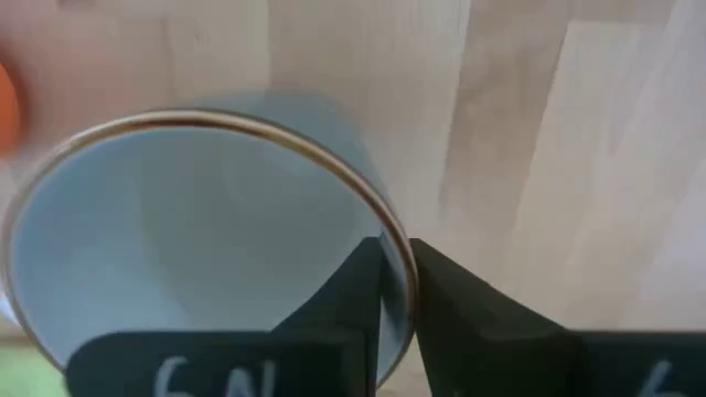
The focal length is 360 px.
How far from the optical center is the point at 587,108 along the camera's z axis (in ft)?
0.60

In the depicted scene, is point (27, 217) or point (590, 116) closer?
point (27, 217)

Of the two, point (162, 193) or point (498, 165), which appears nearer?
point (162, 193)

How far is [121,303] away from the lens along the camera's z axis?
0.14 metres

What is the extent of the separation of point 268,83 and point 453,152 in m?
0.10

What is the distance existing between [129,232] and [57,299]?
32 millimetres

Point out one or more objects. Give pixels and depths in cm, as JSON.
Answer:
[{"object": "pale grey-green mug", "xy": [189, 243], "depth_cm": 15.7}]

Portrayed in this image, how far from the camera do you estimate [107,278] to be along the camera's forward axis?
5.35 inches

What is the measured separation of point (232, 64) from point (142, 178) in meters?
0.07

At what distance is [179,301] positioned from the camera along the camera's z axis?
151 mm

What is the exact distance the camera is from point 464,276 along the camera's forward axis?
0.08 metres

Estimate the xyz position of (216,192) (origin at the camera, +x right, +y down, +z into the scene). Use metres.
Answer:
(-0.060, -0.003, 0.155)

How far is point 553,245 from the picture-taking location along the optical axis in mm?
216

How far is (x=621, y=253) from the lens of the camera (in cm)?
22.0

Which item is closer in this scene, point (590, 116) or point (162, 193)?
point (162, 193)

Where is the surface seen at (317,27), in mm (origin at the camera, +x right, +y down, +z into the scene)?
(-17, -78, 161)

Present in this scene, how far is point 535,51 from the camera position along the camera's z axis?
0.556 feet

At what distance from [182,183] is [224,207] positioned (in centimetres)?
2.4
